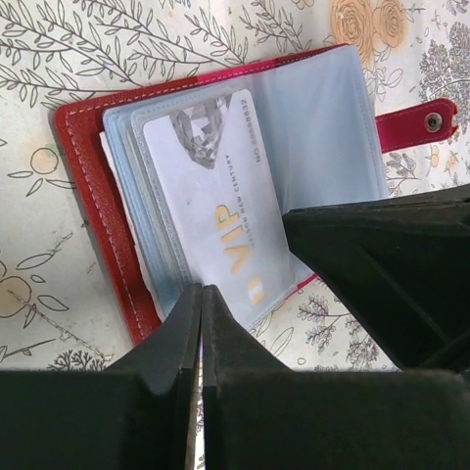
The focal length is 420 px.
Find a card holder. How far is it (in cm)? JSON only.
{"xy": [327, 141], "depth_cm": 19.3}
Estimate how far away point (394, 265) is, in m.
0.16
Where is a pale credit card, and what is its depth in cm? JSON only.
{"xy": [203, 139], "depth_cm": 14.7}
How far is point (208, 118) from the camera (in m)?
0.15
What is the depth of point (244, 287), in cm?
16.7
